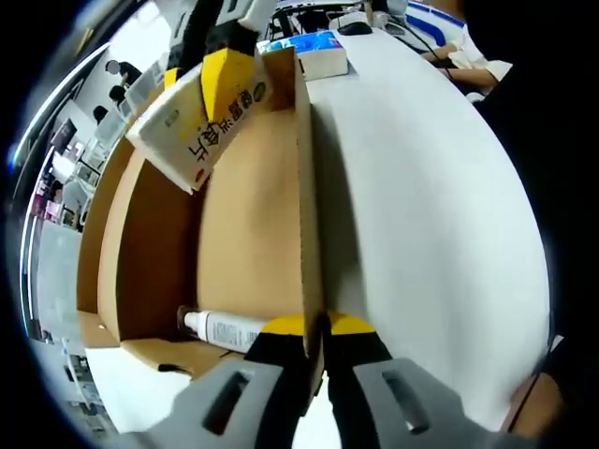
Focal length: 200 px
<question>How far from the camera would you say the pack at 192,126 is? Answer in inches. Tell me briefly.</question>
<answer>From where the picture was taken, the pack at 192,126 is about 3.6 in away.</answer>
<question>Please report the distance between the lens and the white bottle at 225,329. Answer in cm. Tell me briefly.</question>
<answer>The white bottle at 225,329 sits 12.8 cm from the camera.</answer>
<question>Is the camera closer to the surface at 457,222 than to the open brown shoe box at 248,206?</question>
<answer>Yes</answer>
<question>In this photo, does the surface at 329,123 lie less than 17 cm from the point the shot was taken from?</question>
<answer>No</answer>
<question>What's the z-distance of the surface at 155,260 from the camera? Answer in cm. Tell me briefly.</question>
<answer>The z-distance from the camera to the surface at 155,260 is 14.1 cm.</answer>
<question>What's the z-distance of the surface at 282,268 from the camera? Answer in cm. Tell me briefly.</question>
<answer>The camera is separated from the surface at 282,268 by 16.5 cm.</answer>
